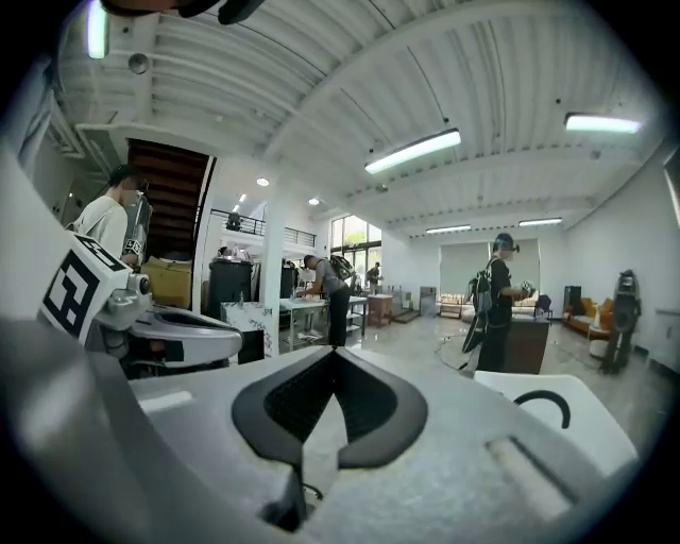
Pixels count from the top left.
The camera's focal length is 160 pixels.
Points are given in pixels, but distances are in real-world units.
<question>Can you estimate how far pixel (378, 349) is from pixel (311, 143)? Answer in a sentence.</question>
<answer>The segment joining pixel (311, 143) and pixel (378, 349) has a length of 3.25 m.</answer>
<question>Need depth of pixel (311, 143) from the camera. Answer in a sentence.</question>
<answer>Pixel (311, 143) lies at roughly 1.81 m from the camera.</answer>
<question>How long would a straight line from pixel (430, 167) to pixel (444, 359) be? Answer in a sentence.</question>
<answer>The real-world distance between pixel (430, 167) and pixel (444, 359) is approximately 2.91 m.</answer>
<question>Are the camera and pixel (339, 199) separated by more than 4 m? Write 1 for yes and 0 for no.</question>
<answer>0</answer>
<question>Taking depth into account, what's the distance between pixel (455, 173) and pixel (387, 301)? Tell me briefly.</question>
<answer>Straight-line distance, pixel (455, 173) to pixel (387, 301): 3.03 m.</answer>
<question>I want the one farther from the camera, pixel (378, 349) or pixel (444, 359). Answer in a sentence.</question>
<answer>As for pixel (378, 349) and pixel (444, 359), the farther away is pixel (378, 349).</answer>
